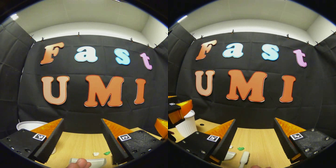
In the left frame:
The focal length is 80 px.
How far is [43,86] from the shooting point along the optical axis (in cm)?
55.1

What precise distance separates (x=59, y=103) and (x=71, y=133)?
32.1 cm

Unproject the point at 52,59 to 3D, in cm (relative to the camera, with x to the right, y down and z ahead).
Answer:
(-30.5, -27.4, 63.7)

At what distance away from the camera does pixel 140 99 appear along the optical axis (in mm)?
537

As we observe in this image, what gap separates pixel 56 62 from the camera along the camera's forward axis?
2.023ft

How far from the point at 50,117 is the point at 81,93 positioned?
339 mm

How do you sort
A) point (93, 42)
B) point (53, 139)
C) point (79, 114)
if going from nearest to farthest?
1. point (53, 139)
2. point (79, 114)
3. point (93, 42)

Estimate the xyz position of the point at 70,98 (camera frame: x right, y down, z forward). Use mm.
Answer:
(-96, 123, 528)

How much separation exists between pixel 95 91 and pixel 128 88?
0.991ft

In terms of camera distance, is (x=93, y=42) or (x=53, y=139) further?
(x=93, y=42)

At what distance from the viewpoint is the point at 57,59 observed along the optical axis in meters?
0.629

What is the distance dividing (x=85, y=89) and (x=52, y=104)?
0.290m

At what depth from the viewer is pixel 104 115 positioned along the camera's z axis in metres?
0.512

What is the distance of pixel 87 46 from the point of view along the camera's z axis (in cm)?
68.1

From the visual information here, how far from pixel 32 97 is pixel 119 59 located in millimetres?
883

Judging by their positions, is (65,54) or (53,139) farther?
(65,54)

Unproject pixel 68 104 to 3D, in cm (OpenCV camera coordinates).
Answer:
(-11.3, 17.0, 51.9)

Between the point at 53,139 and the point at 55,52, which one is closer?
the point at 53,139

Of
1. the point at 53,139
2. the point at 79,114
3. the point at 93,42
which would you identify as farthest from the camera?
the point at 93,42

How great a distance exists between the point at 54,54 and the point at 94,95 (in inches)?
22.76

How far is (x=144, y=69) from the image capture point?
60.8 centimetres

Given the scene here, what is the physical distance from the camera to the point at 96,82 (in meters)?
0.542

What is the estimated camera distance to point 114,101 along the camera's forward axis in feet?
1.720
